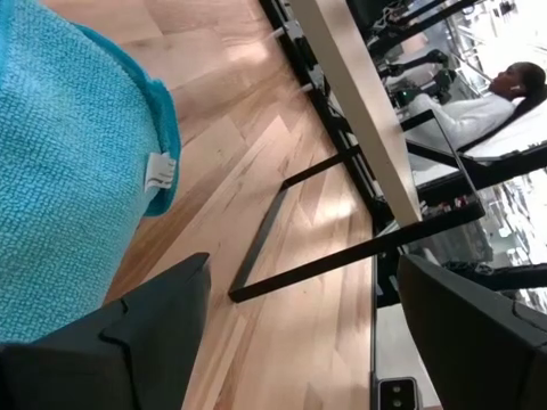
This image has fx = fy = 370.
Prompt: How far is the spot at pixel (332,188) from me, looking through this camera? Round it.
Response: Somewhere near 0.63 m.

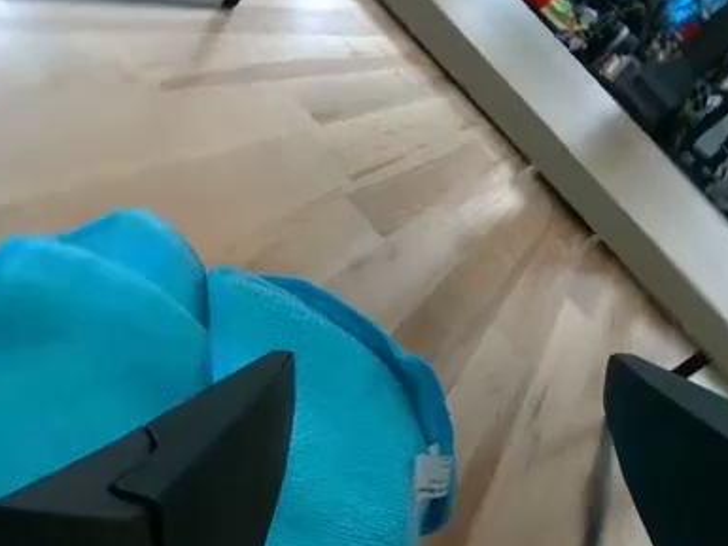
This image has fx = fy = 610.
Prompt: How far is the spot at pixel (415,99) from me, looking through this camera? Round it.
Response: Somewhere near 0.61 m.

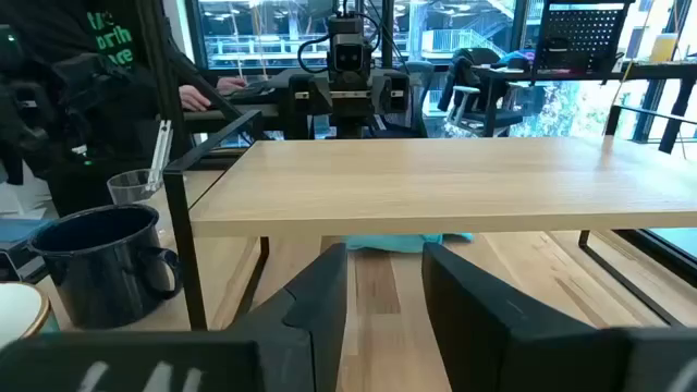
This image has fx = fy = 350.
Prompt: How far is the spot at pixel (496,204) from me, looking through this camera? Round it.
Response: Somewhere near 0.23 m.

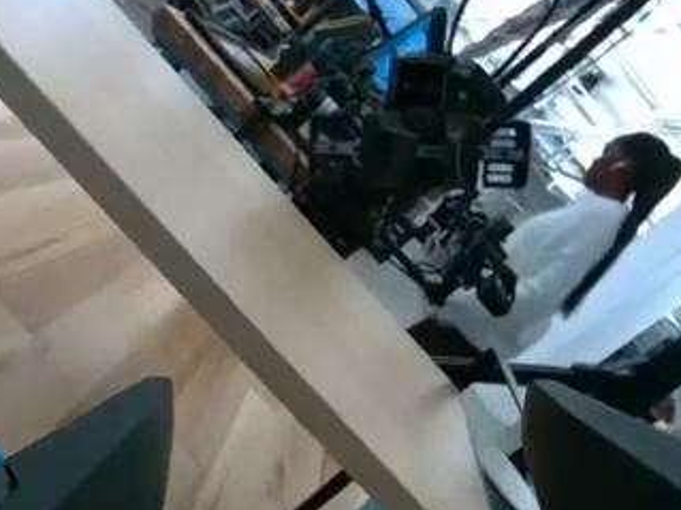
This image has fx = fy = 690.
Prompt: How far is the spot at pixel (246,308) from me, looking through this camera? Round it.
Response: Somewhere near 0.23 m.

